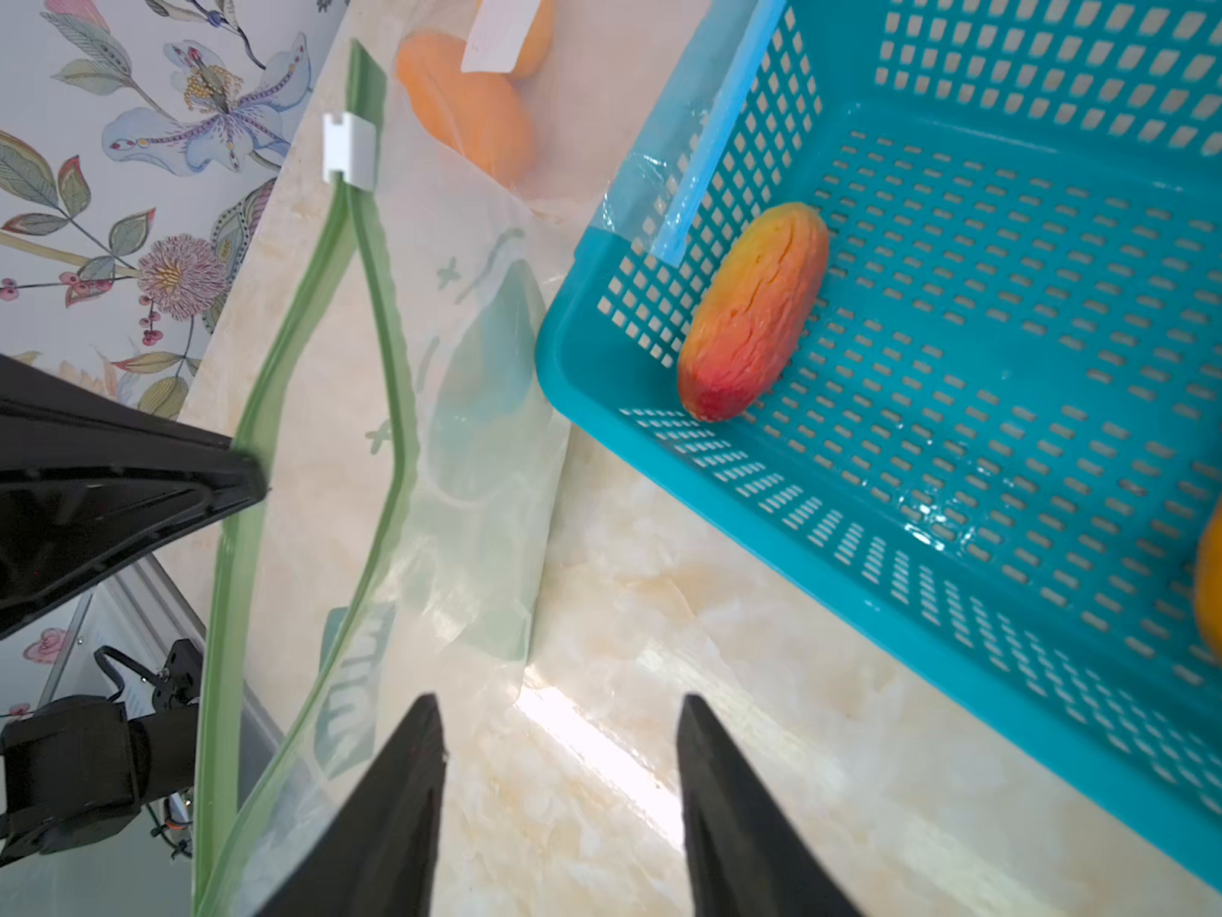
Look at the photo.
<question>Based on the image, is the red-orange mango more than 9 centimetres across? Yes or no?</question>
<answer>No</answer>
<question>In the frame, which way do you look from the white slider to find the red-orange mango: down or up?</question>
<answer>Down</answer>
<question>Relative to where the white slider is, is the red-orange mango farther from the lens or closer to it?</question>
<answer>Farther</answer>
<question>From the camera's view, to reach the white slider, which way must the red-orange mango travel horizontally?</question>
<answer>Left</answer>
